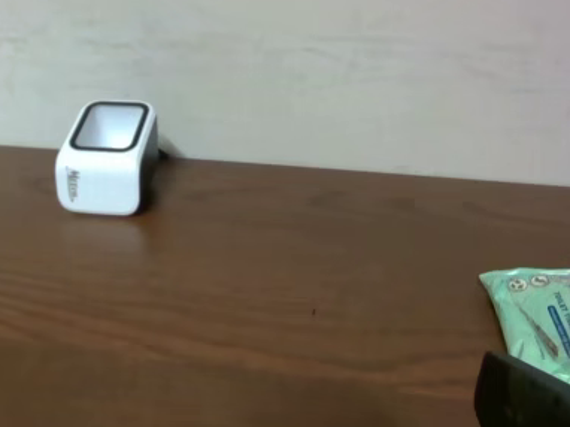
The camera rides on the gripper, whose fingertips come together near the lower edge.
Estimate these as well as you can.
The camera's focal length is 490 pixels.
left or right of the gripper, the green packet?
Right.
So how far away from us is the green packet in this picture (mm)?
Around 310 millimeters.
